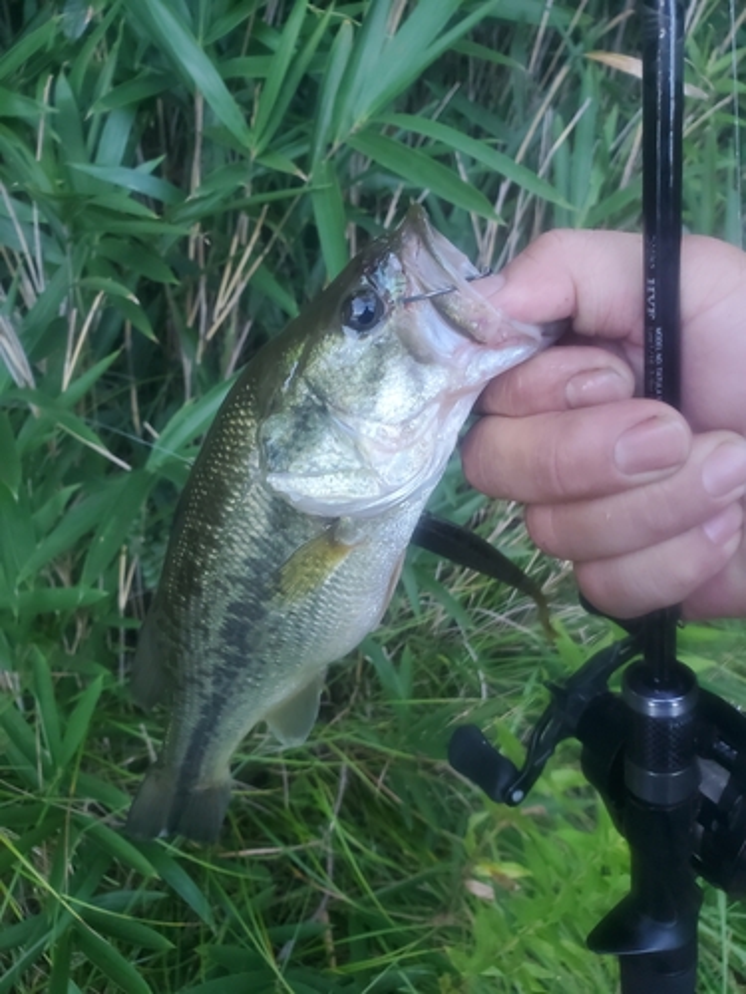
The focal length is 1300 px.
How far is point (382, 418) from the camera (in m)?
0.484
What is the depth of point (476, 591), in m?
0.818
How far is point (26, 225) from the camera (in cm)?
66.9
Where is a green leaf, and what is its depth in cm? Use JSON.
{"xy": [478, 154], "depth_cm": 64.0}
